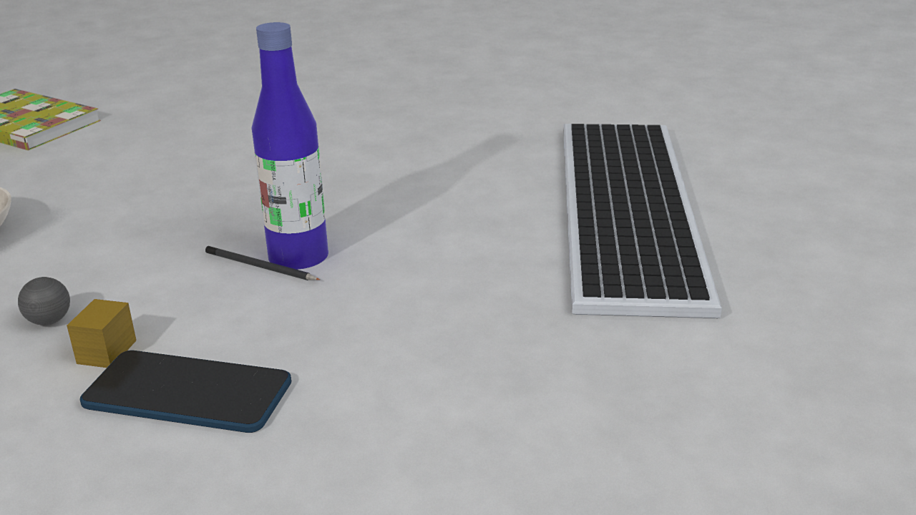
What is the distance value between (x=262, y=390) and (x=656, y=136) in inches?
24.81

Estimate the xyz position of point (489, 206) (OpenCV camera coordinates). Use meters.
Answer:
(0.034, -0.056, 1.055)

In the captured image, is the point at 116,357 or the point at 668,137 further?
the point at 668,137

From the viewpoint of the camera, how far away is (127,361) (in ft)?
2.604

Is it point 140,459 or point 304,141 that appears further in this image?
point 304,141

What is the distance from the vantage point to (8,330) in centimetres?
85.2

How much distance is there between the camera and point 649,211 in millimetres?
1007

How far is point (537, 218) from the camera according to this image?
1.027 metres

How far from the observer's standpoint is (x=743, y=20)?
5.515 ft

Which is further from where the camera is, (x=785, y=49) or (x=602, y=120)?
(x=785, y=49)

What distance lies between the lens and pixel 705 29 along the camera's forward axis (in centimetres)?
163.5

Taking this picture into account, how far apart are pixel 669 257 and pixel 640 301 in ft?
0.271

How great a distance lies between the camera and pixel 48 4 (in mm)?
1853

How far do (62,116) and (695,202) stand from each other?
81.9 cm

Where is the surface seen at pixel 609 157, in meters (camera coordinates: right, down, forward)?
(0.177, -0.116, 1.123)

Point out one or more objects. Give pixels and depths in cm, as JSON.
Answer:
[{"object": "pen", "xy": [260, 263], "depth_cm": 93.8}, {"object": "block", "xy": [101, 332], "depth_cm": 78.2}]

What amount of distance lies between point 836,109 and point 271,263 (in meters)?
0.804

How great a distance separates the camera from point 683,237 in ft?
3.117
